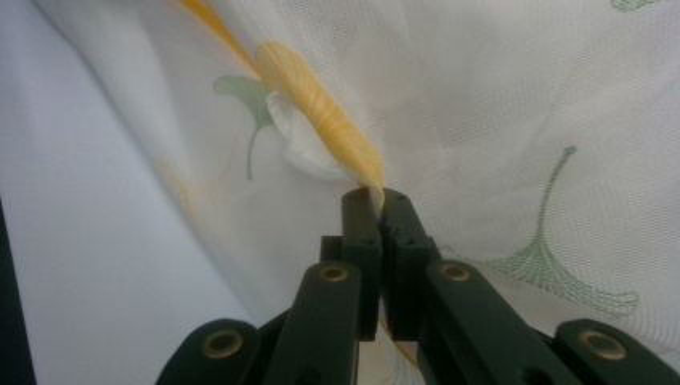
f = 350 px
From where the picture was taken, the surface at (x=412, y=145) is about 5.7 inches away.
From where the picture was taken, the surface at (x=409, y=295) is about 3.1 inches away.
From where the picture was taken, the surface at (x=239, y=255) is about 5.8 inches away.
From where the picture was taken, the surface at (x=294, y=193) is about 6.0 inches away.
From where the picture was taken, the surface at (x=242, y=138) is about 6.3 inches away.
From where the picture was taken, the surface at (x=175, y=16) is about 6.6 inches away.
